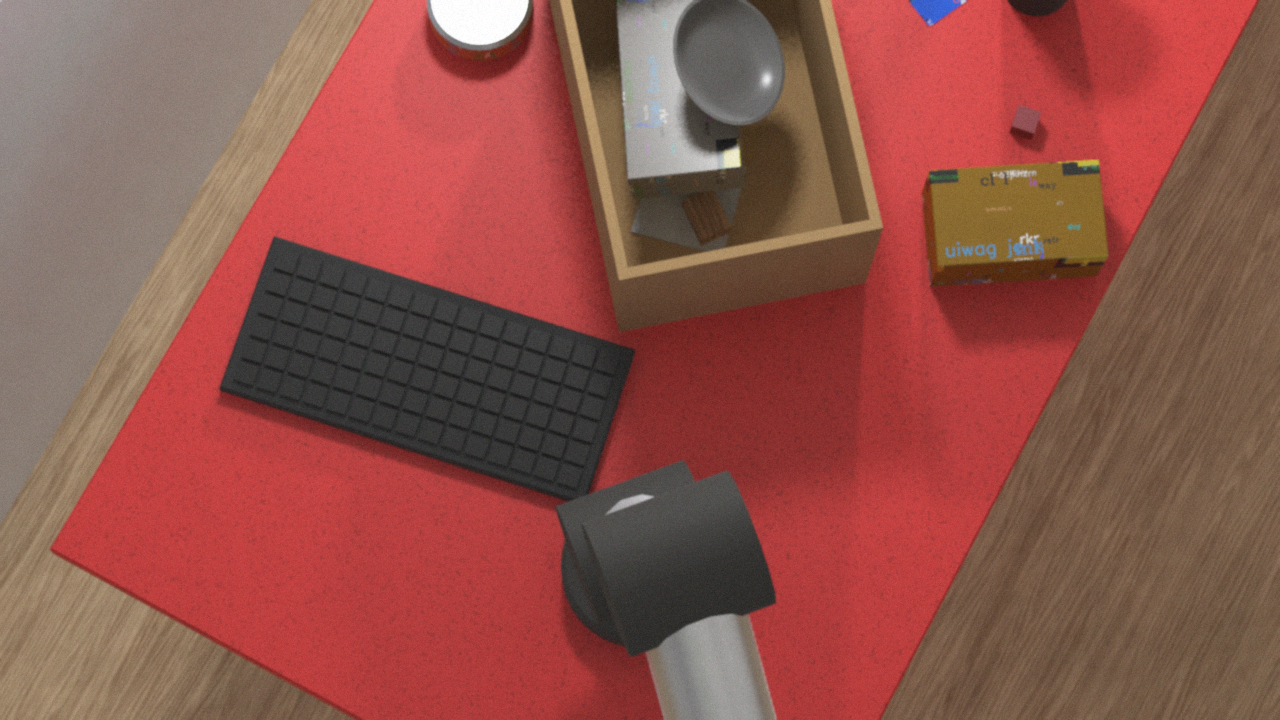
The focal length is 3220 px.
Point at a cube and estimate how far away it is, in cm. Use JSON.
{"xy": [1025, 122], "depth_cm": 256.9}
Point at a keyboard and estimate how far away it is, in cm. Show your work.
Position in the image: (428, 370)
Edge pixels: (246, 312), (609, 428)
Apparent size = √((609 − 246)² + (428 − 312)²) = 381 px
Actual size ≈ 30.0 cm
Depth = focal length × actual size ÷ apparent size = 3220 × 30.0 ÷ 381 = 253.5 cm
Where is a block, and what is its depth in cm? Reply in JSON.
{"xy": [706, 216], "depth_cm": 254.6}
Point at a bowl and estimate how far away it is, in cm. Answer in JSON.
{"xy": [729, 60], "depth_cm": 249.8}
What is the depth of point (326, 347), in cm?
252.7
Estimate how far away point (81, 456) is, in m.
3.176
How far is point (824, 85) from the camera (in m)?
2.505
